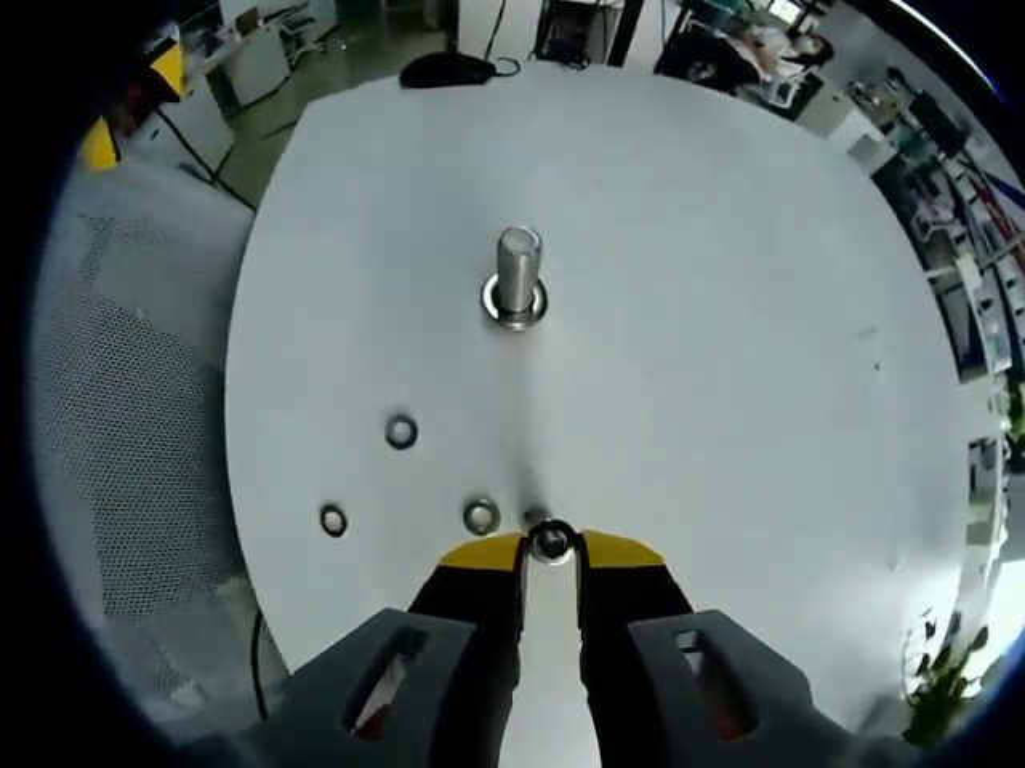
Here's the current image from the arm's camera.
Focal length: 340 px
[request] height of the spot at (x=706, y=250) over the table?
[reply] 0.0 centimeters.
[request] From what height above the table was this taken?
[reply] 17.6 centimeters.
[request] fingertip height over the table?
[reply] 4.1 centimeters.
